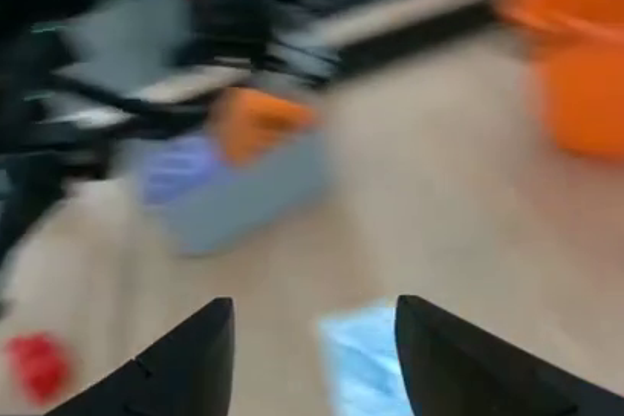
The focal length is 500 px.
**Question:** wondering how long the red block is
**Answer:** 2.5 inches.

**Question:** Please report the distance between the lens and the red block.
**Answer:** 17.6 inches.

